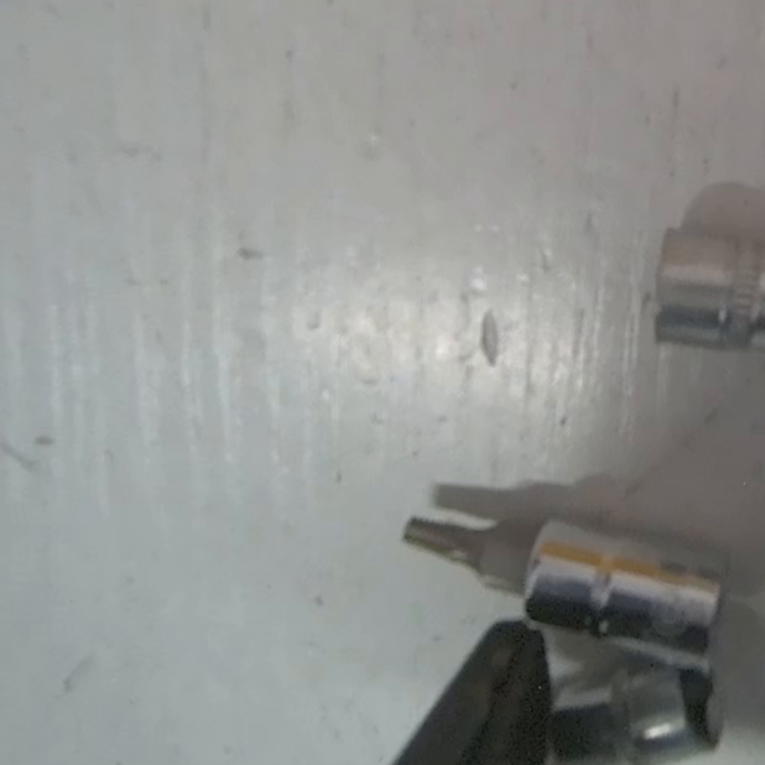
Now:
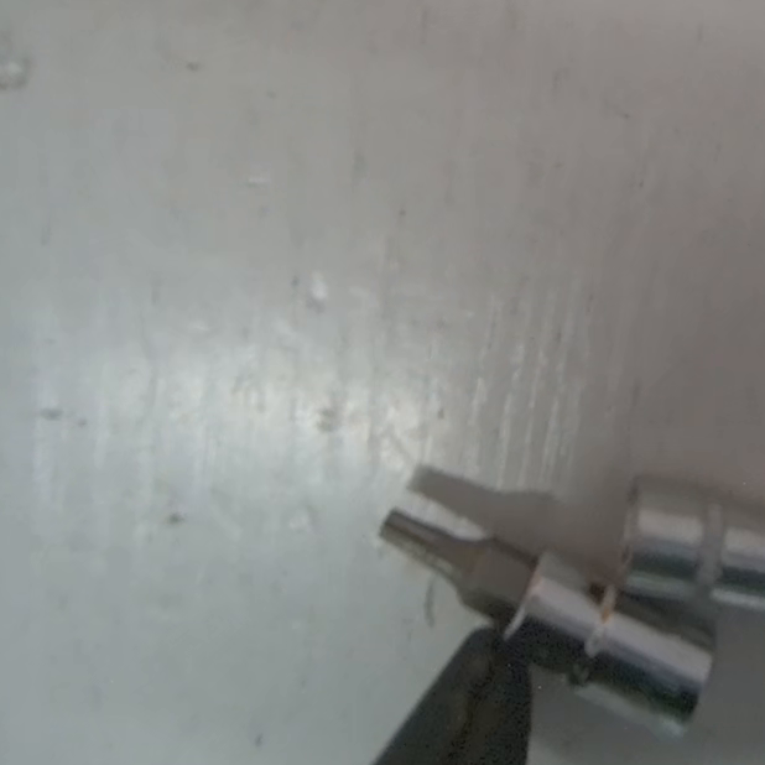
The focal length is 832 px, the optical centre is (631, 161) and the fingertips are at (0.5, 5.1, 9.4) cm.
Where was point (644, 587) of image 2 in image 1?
[674, 349]
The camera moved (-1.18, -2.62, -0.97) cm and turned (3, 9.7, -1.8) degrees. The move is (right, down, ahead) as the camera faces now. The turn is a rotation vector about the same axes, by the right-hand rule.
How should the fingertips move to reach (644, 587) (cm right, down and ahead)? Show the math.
In image 1: (674, 349)
Lens distortion: small, but non-square pixels can throw off triangulation
Depth ≈ 9.3 cm
Right of the camera ≈ 0.1 cm
Down from the camera ≈ 4.4 cm
Offset = (right, down, depth) − fingertips = (0.1, 4.4, 9.3) − (0.5, 5.1, 9.4) = (-0.4, -0.7, -0.1) cm
Would closing now pinch that exact spot? yes
